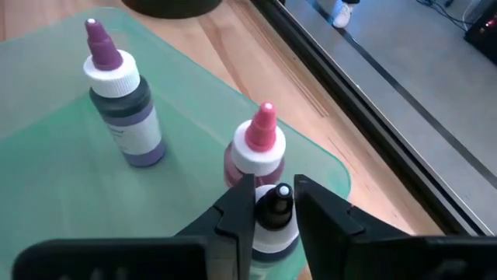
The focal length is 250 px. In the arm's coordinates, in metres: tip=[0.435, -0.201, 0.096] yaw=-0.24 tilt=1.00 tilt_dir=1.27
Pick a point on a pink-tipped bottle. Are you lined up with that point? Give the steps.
Pink-tipped bottle: at (256, 148)
Where the gripper would land, going straight down: (276, 184)
Error right in the image ≈ -0.009 m
Error up in the image ≈ 0.018 m
Image right, in the arm's axes = (cos(yaw), sin(yaw)) = (cos(-0.24), sin(-0.24)) = (0.971, -0.238)
Image up, in the arm's axes = (-sin(yaw), cos(yaw)) = (0.238, 0.971)
Move = error right · image right + error up · image up = -0.009 · (0.971, -0.238) + 0.018 · (0.238, 0.971) = (-0.004, 0.020) m
Target = tip + move = (0.435, -0.201) + (-0.004, 0.020) = (0.431, -0.181) m
Length of the move = √((-0.004)² + 0.020²) = 0.02040 m
Lined up (within 0.02 m)? 0.02040 ≥ 0.02, so no
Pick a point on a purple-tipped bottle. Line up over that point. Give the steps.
Purple-tipped bottle: at (120, 101)
Where the gripper would land, going straight down: (276, 184)
Error right in the image ≈ -0.088 m
Error up in the image ≈ 0.058 m
Image right, in the arm's axes = (cos(yaw), sin(yaw)) = (cos(-0.24), sin(-0.24)) = (0.971, -0.238)
Image up, in the arm's axes = (-sin(yaw), cos(yaw)) = (0.238, 0.971)
Move = error right · image right + error up · image up = -0.088 · (0.971, -0.238) + 0.058 · (0.238, 0.971) = (-0.072, 0.077) m
Target = tip + move = (0.435, -0.201) + (-0.072, 0.077) = (0.363, -0.124) m
Length of the move = √((-0.072)² + 0.077²) = 0.105 m
Lined up before the move (within 0.02 m)? 0.105 ≥ 0.02, so no
